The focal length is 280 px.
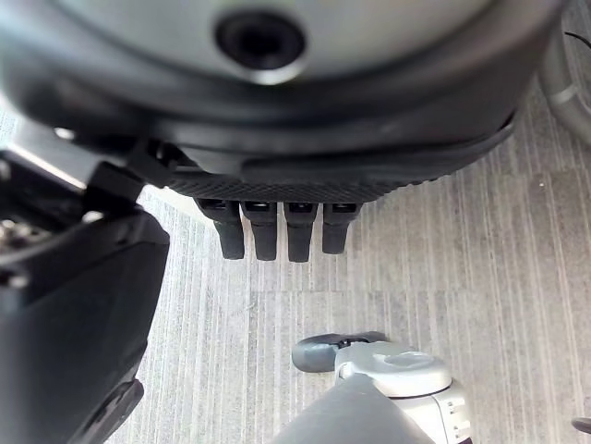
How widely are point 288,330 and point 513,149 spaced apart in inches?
23.42

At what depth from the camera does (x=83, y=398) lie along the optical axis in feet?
0.23

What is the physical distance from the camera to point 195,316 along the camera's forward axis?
0.58m

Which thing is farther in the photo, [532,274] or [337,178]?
[532,274]

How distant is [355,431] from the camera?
0.442 feet

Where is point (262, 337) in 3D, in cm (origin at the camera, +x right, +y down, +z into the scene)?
(-6.5, 21.4, 56.5)

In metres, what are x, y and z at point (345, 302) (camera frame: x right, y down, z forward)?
(0.107, 0.148, 0.583)

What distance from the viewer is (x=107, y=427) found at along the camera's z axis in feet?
0.27

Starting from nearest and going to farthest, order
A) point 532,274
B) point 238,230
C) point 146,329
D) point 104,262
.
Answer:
point 104,262 → point 146,329 → point 238,230 → point 532,274

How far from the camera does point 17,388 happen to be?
0.06m

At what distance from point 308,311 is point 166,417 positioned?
0.34m

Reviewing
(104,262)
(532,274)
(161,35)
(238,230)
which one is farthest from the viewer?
(532,274)

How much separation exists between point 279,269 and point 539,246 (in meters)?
0.52

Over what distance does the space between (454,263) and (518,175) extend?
22.0 centimetres

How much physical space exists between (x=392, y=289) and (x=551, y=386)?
1.099 ft

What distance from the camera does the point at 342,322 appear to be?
577mm

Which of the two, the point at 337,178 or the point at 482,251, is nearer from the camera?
the point at 337,178

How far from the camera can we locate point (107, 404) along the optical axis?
79 millimetres

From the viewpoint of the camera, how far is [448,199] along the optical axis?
0.59m

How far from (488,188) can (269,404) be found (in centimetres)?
62.0

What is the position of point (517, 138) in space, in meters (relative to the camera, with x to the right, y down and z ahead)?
(0.460, -0.192, 0.575)

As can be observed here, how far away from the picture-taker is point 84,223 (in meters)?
0.06

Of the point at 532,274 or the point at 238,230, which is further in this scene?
the point at 532,274
